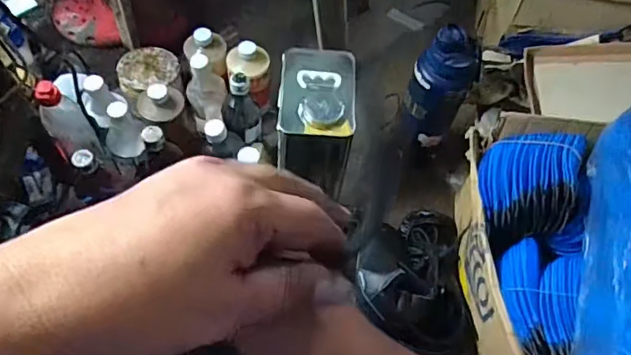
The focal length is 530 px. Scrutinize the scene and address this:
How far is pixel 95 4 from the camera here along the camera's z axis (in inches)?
42.13

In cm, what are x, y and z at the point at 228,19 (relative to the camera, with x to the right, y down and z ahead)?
(-18.5, -33.7, 113.9)

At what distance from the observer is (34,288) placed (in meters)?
0.168

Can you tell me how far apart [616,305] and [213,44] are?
2.413 feet

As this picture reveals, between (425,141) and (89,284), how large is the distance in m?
0.762

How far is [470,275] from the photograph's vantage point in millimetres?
739

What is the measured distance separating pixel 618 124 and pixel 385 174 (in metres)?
0.392

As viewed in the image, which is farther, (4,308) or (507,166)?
(507,166)

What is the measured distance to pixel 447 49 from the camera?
749 mm

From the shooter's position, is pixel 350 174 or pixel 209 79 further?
pixel 350 174

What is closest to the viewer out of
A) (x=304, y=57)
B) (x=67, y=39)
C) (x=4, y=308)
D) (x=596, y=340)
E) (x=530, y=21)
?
(x=4, y=308)

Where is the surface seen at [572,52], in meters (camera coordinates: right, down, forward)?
(0.429, -0.209, 0.891)

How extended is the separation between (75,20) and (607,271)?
1001 millimetres

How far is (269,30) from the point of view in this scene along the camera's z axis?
1161mm

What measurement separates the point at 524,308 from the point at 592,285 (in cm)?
8.0

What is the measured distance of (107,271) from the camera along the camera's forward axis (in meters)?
0.173

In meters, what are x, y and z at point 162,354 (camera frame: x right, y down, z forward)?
(-0.054, 0.063, 0.189)

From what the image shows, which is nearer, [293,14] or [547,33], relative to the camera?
[547,33]

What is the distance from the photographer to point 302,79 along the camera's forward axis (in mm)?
783

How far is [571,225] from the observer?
699mm

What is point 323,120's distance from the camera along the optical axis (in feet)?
2.438

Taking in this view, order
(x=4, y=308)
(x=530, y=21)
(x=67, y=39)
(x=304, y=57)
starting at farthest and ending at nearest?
(x=67, y=39) > (x=530, y=21) > (x=304, y=57) > (x=4, y=308)

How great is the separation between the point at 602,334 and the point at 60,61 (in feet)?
3.462
